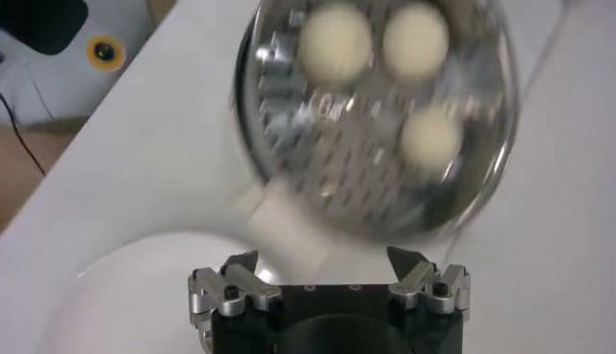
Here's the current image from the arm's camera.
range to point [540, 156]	57.2cm
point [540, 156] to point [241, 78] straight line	56.0cm
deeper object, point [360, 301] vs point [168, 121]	Point [168, 121]
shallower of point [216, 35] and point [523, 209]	Point [216, 35]
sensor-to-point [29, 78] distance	77.3cm
